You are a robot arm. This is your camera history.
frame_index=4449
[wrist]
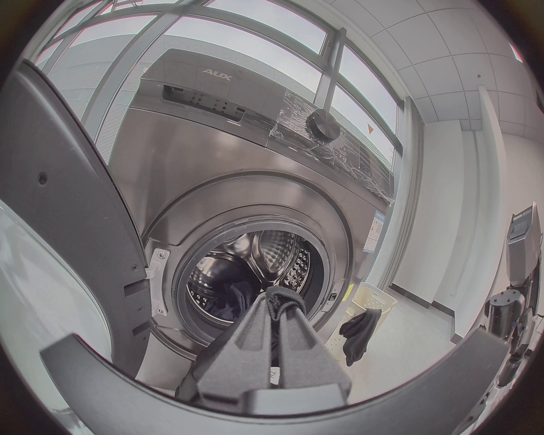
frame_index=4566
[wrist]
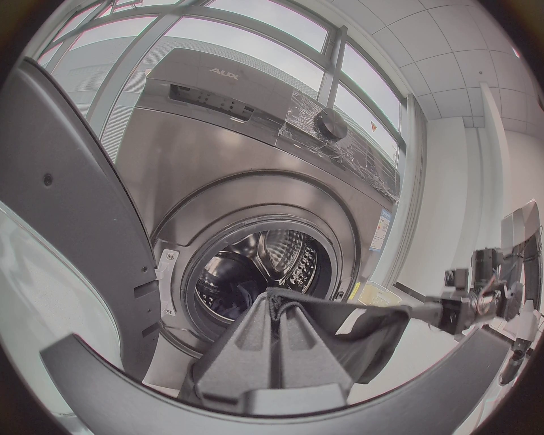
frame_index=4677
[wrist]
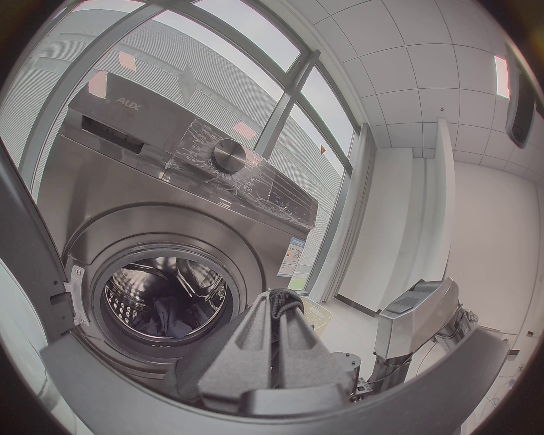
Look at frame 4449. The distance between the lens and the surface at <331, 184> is 25cm.
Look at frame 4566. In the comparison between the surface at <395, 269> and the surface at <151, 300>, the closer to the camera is the surface at <151, 300>.
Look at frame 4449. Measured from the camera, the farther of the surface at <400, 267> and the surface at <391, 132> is the surface at <400, 267>.
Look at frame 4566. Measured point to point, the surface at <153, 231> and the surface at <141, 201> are 4cm apart.
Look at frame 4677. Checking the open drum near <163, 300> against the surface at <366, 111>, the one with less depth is the open drum near <163, 300>.
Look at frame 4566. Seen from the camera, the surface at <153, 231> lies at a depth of 17cm.
